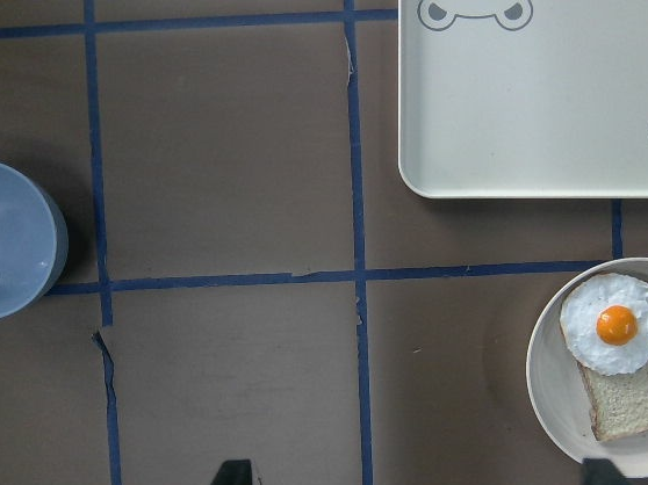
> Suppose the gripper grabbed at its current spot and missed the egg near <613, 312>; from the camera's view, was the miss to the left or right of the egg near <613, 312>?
Left
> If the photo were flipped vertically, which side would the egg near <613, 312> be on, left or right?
Right
